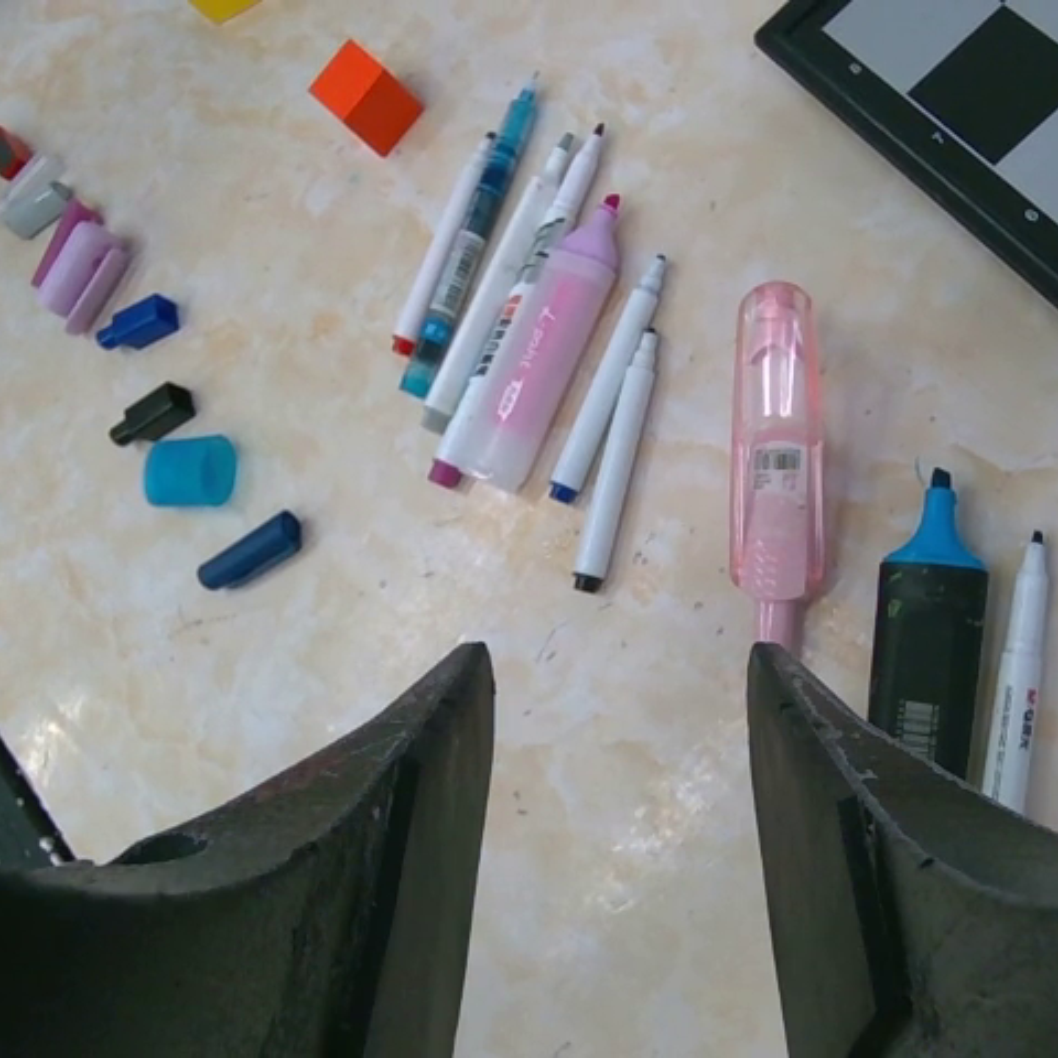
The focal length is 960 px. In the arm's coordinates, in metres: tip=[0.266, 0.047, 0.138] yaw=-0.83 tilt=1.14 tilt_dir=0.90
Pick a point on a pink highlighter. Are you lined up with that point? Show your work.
Pink highlighter: pixel (779, 519)
Where the gripper would land if it went straight down: (783, 715)
Error right in the picture ≈ 0.003 m
Error up in the picture ≈ 0.053 m
Picture right, in the arm's axes = (cos(yaw), sin(yaw)) = (cos(-0.83), sin(-0.83)) = (0.675, -0.738)
Picture up, in the arm's axes = (-sin(yaw), cos(yaw)) = (0.738, 0.675)
Move = error right × picture right + error up × picture up = 0.003 × (0.675, -0.738) + 0.053 × (0.738, 0.675) = (0.041, 0.034) m
Goal = tip + move = (0.266, 0.047) + (0.041, 0.034) = (0.307, 0.081) m
Distance to move = √(0.041² + 0.034²) = 0.053 m
Lined up (within 0.02 m)? 0.053 ≥ 0.02, so no
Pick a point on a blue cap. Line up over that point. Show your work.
Blue cap: pixel (188, 463)
Where the gripper would land if it went straight down: (783, 715)
Error right in the picture ≈ -0.214 m
Error up in the picture ≈ 0.094 m
Picture right, in the arm's axes = (cos(yaw), sin(yaw)) = (cos(-0.83), sin(-0.83)) = (0.675, -0.738)
Picture up, in the arm's axes = (-sin(yaw), cos(yaw)) = (0.738, 0.675)
Move = error right × picture right + error up × picture up = -0.214 × (0.675, -0.738) + 0.094 × (0.738, 0.675) = (-0.075, 0.221) m
Goal = tip + move = (0.266, 0.047) + (-0.075, 0.221) = (0.191, 0.268) m
Distance to move = √((-0.075)² + 0.221²) = 0.233 m
Lined up to begin with (within 0.02 m)? 0.233 ≥ 0.02, so no
